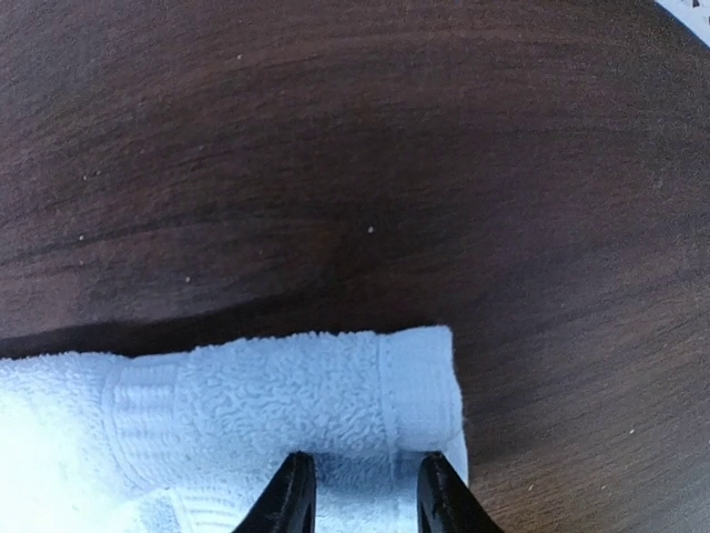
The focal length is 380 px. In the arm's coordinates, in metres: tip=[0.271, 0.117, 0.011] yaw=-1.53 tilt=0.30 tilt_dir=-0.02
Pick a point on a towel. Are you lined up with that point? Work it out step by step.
Towel: at (153, 443)
Going straight down, the gripper lands at: (366, 465)
Offset right in the image: about -0.057 m
Offset up in the image: about 0.009 m
Image right, in the arm's axes = (cos(yaw), sin(yaw)) = (cos(-1.53), sin(-1.53)) = (0.041, -0.999)
Image up, in the arm's axes = (-sin(yaw), cos(yaw)) = (0.999, 0.041)
Move = offset right * image right + offset up * image up = -0.057 * (0.041, -0.999) + 0.009 * (0.999, 0.041) = (0.007, 0.057) m
New position = tip + move = (0.271, 0.117) + (0.007, 0.057) = (0.278, 0.174) m
Length of the move = sqrt(0.007^2 + 0.057^2) = 0.057 m
Lined up (within 0.02 m)? 0.057 >= 0.02, so no
